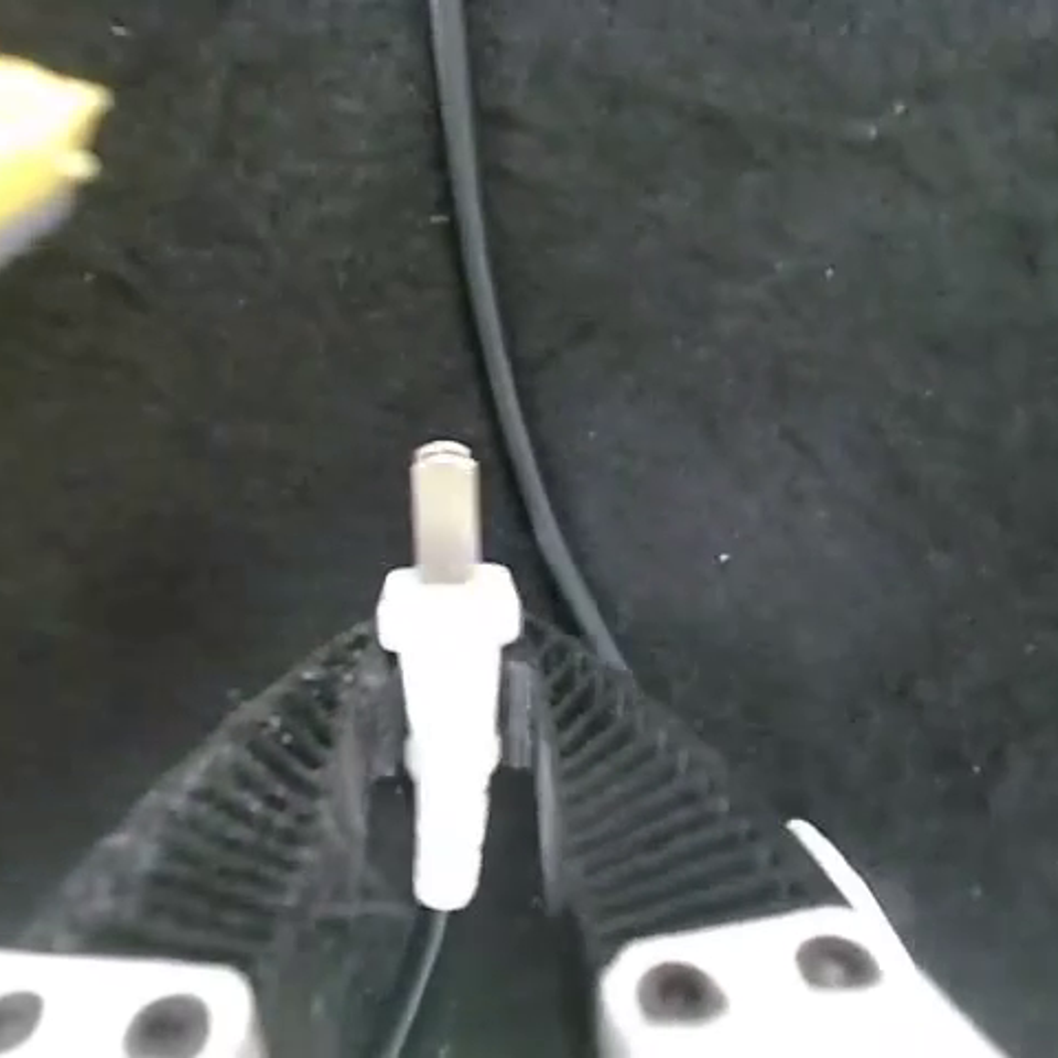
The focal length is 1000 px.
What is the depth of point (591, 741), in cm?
10.1
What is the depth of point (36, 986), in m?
0.072
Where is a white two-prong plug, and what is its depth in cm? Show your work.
Location: (444, 730)
Endpoints: (449, 441), (449, 911)
Size in pixels = 911 - 441 = 470 px
Real size ≈ 5.5 cm
Distance = focal length * real size / size in pixels = 1000 * 5.5 / 470 = 11.7 cm
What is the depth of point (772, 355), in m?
0.121
